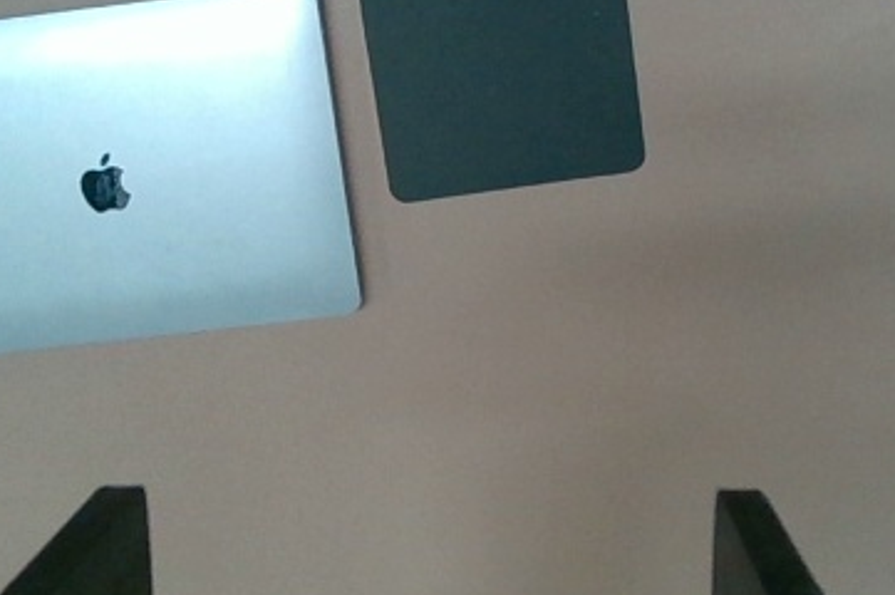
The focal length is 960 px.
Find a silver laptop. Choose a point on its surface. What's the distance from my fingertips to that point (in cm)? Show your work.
Where the fingertips would meet: at (431, 540), depth ≈ 16.4 cm
Silver laptop: at (90, 177), depth ≈ 60.8 cm
Ahead = object depth - fingertip depth = 60.8 - 16.4 = 44.4 cm
Right of the fingertips ≈ -24.4 cm
Down from the fingertips ≈ -6.2 cm
Distance = sqrt(ahead^2 + right^2 + down^2) = sqrt(44.4^2 + (-24.4)^2 + (-6.2)^2) = 51.0 cm
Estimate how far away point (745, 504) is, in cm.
14.3
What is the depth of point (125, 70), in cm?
59.7
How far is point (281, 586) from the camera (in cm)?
66.5
